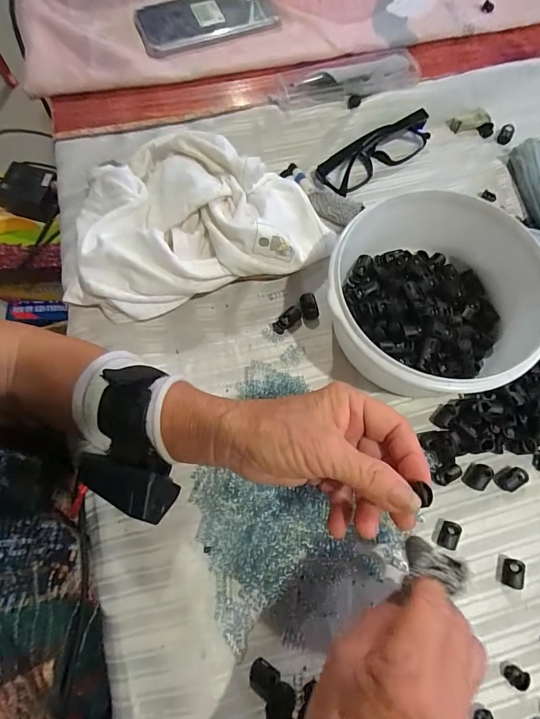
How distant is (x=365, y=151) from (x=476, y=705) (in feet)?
1.574

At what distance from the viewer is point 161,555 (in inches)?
11.15

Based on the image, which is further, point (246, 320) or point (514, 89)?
point (514, 89)

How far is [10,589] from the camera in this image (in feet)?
0.841

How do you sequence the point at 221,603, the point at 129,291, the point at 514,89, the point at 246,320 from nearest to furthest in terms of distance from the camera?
the point at 221,603 → the point at 129,291 → the point at 246,320 → the point at 514,89

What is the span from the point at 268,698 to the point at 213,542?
0.341ft

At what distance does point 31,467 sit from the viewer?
0.984 feet

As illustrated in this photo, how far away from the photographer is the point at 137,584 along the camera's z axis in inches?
11.01

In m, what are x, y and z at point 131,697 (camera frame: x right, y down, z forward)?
(-0.090, 0.222, 0.258)

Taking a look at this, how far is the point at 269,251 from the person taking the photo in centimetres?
33.4

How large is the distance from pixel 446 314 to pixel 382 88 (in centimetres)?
29.3

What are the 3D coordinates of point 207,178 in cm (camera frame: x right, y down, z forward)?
(-5.3, -15.4, 33.9)

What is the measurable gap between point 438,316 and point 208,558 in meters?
0.255

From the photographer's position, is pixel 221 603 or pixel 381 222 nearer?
pixel 221 603

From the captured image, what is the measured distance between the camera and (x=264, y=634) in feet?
0.898

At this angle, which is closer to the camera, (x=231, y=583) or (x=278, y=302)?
(x=231, y=583)

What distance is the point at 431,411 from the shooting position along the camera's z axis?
0.325 meters

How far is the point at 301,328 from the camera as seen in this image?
13.87 inches

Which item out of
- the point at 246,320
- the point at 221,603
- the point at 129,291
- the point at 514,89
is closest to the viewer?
the point at 221,603

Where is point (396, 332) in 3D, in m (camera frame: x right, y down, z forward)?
(0.105, -0.022, 0.322)

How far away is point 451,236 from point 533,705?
0.351 meters

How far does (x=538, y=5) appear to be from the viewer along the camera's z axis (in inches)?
21.16

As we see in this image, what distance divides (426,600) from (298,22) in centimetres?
62.1
